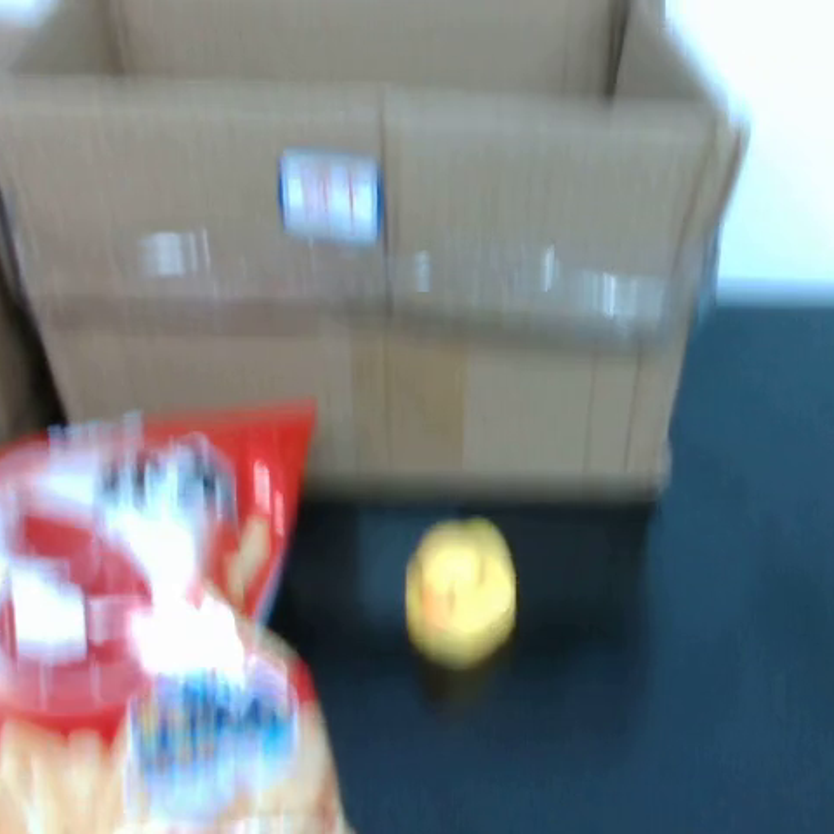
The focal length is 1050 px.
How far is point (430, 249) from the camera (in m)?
0.432
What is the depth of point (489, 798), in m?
0.390
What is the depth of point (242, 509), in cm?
40.8
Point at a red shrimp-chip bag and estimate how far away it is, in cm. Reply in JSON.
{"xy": [129, 645], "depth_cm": 34.7}
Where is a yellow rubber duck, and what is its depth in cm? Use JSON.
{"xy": [461, 591], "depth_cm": 42.8}
